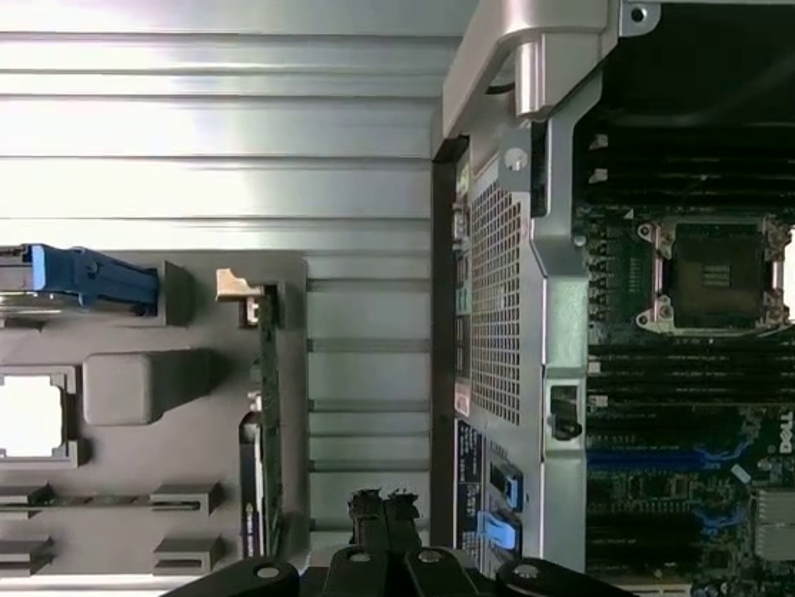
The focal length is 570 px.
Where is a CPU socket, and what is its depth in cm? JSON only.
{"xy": [717, 268], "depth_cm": 35.1}
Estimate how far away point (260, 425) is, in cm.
29.2
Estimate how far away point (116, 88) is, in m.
0.362
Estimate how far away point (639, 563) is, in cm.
35.7
